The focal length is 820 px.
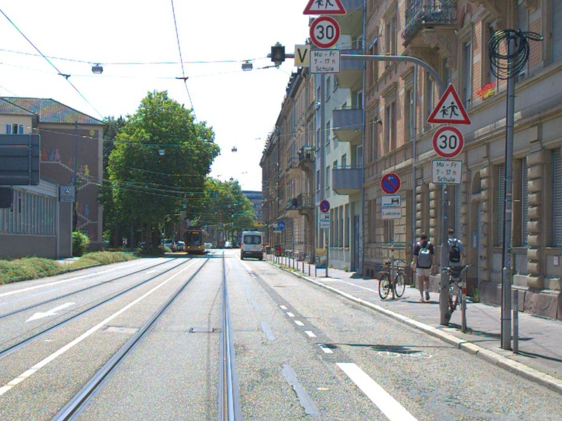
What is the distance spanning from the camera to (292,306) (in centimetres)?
2058

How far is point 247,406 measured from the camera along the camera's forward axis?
7.80 meters

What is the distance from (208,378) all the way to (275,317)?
8188 mm

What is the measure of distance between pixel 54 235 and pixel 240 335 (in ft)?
173

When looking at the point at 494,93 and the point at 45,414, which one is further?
the point at 494,93

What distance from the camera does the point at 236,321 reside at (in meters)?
16.3

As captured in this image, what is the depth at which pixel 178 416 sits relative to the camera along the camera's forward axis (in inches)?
285

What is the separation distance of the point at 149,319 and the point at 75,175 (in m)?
63.2

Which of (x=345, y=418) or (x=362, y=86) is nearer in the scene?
(x=345, y=418)

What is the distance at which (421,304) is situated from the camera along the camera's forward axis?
20.6 m

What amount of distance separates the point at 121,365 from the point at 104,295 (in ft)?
44.2

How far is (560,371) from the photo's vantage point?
33.4 ft

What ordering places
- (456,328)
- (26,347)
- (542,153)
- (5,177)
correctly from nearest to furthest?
(26,347), (456,328), (542,153), (5,177)

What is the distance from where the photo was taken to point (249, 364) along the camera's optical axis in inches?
415

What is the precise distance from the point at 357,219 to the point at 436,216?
52.8 feet

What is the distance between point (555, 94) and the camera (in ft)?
55.9

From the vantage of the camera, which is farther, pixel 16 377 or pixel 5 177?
pixel 5 177

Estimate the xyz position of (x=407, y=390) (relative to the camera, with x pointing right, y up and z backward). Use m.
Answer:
(1.40, -1.91, -9.08)

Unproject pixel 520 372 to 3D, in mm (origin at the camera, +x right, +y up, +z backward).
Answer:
(3094, -2003, -10646)

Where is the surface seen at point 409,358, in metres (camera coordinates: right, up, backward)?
(1.82, -2.00, -11.65)

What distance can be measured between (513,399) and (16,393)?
5.11m

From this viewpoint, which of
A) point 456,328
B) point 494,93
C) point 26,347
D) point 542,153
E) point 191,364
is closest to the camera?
point 191,364

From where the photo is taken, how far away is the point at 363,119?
39.7 m
